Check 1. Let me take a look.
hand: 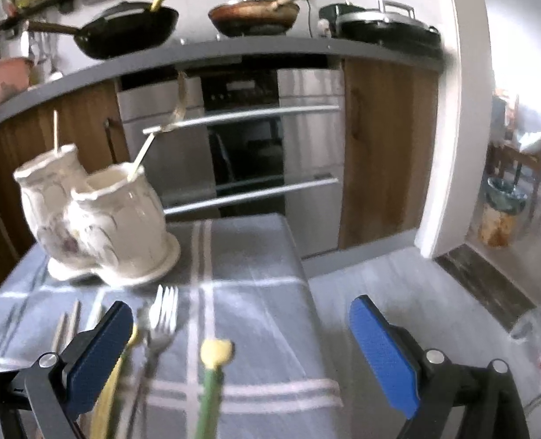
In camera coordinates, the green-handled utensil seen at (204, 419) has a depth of 0.142 m.
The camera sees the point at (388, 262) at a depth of 1.024 m.
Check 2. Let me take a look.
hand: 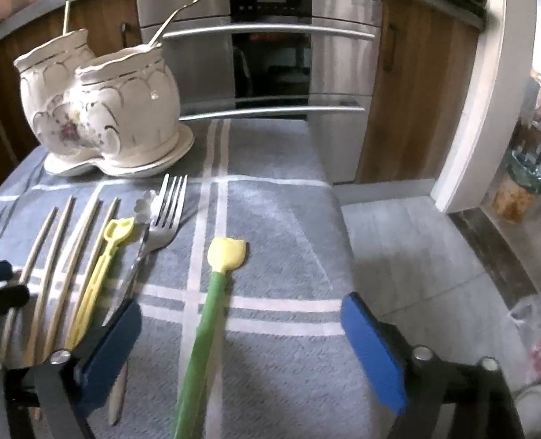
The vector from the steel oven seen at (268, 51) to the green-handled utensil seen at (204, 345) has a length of 0.619 m.
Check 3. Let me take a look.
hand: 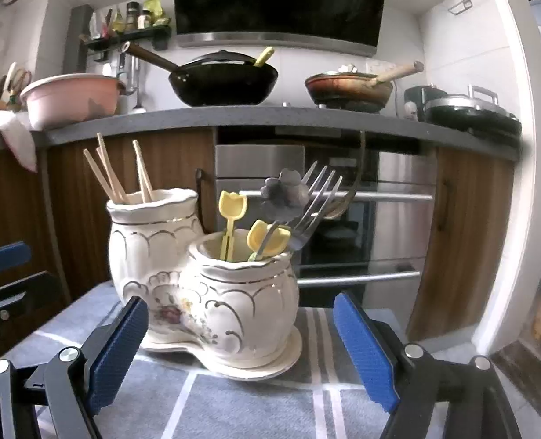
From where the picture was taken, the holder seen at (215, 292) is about 0.176 m away.
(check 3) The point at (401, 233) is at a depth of 0.665 m.
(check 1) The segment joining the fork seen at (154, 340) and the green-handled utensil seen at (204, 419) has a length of 0.088 m.
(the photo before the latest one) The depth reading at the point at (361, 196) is 0.959 m.
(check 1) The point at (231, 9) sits 0.657 m from the camera.
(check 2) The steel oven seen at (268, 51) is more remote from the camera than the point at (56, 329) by 0.422 m.
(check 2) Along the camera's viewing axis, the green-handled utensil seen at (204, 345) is 0.128 m out.
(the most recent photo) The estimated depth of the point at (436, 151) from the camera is 0.629 m.
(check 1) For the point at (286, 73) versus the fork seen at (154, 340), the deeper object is the point at (286, 73).
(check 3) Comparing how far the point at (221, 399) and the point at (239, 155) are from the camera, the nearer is the point at (221, 399).
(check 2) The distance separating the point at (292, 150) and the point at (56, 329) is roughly 0.256 m.
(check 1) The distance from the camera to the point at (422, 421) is 0.043 m.
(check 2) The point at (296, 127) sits 0.307 m from the camera.
